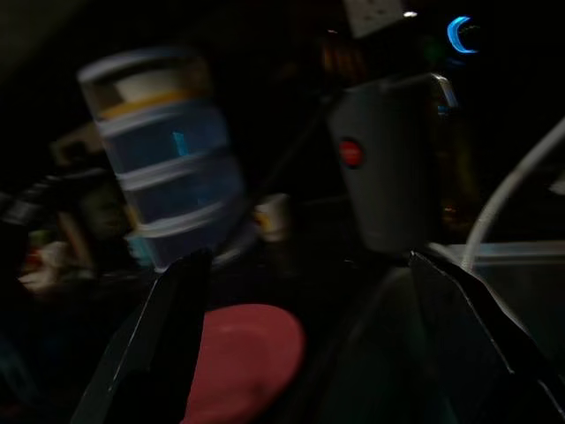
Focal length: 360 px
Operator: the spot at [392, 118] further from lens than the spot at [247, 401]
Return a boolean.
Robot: True
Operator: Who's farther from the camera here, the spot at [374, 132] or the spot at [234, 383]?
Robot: The spot at [374, 132].
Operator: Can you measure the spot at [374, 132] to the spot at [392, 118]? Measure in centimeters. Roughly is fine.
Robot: 3 cm.
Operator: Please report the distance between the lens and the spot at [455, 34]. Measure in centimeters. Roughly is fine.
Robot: 50 cm.
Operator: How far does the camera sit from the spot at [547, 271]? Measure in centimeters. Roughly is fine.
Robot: 42 cm.
